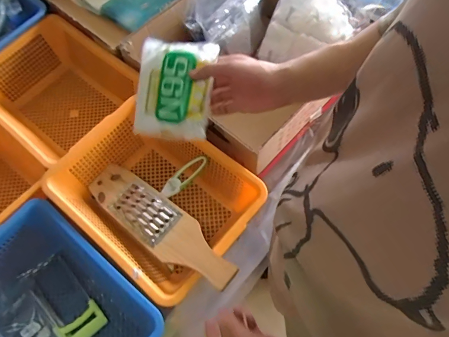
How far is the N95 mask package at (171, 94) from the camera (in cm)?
54.6
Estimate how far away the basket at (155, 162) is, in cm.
75.6
